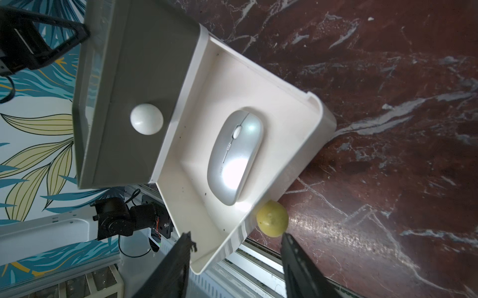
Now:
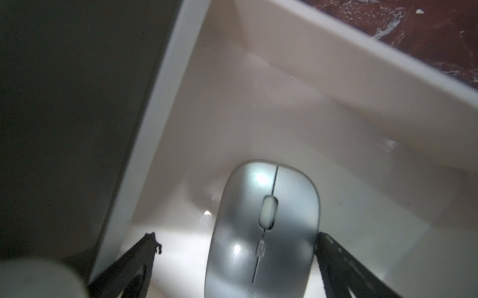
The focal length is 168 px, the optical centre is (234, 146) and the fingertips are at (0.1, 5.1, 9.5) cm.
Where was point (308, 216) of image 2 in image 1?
[254, 130]
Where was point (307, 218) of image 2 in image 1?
[254, 130]
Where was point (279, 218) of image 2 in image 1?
[241, 133]
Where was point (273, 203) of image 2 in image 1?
[240, 128]
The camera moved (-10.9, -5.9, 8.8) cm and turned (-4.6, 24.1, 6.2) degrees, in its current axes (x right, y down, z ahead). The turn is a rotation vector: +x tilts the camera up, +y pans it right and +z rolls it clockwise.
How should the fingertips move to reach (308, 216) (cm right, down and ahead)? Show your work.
Match in image 1: (254, 130)
Lens distortion: small
Corrected for the turn = (254, 130) rotated by (4.6, -24.1, -6.2) degrees = (179, 117)
Parallax in x = 179 - 308 = -129 px
Pixels from centre = 179 - 234 = -55 px
Depth = (focal length * move right - pixels from centre * move ahead) / parallax = (168 * (-10.9) - (-55) * 8.8) / (-129) = (-1831.2 - (-484)) / (-129) = -1347.2 / (-129) = 10.4 cm
Right of the camera: about 4.6 cm
Down from the camera: about 4.1 cm
Offset = (right, down, depth) - fingertips = (4.6, 4.1, 10.4) - (0.1, 5.1, 9.5) = (4.5, -1.0, 0.9) cm
Between the fingers? maybe
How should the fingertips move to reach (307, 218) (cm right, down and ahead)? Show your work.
Match in image 1: (254, 130)
Lens distortion: small
Corrected for the turn = (254, 130) rotated by (4.6, -24.1, -6.2) degrees = (179, 117)
Parallax in x = 179 - 307 = -128 px
Pixels from centre = 179 - 234 = -55 px
Depth = (focal length * move right - pixels from centre * move ahead) / parallax = (168 * (-10.9) - (-55) * 8.8) / (-128) = (-1831.2 - (-484)) / (-128) = -1347.2 / (-128) = 10.5 cm
Right of the camera: about 4.6 cm
Down from the camera: about 4.2 cm
Offset = (right, down, depth) - fingertips = (4.6, 4.2, 10.5) - (0.1, 5.1, 9.5) = (4.5, -0.9, 1.0) cm
Between the fingers? maybe
